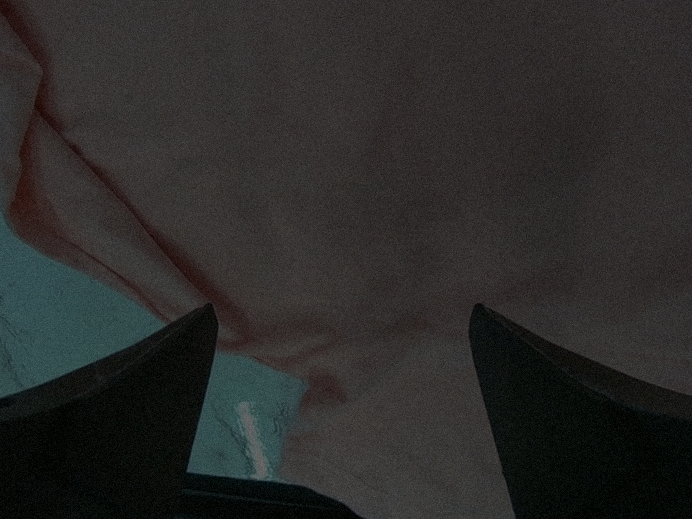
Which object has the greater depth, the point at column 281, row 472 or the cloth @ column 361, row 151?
The point at column 281, row 472.

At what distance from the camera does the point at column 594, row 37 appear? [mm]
Approx. 146 millimeters.

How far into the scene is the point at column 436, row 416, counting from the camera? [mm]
Approx. 215 millimeters.

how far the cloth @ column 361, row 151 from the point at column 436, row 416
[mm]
Approx. 129 millimeters.

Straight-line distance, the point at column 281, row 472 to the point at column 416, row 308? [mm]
Approx. 136 millimeters.

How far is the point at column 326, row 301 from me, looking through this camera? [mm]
Approx. 211 millimeters.

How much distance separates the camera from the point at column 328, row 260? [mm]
Approx. 203 millimeters.

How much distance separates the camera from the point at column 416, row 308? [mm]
Approx. 199 millimeters.

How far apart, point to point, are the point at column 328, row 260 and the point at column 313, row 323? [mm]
Approx. 34 millimeters.

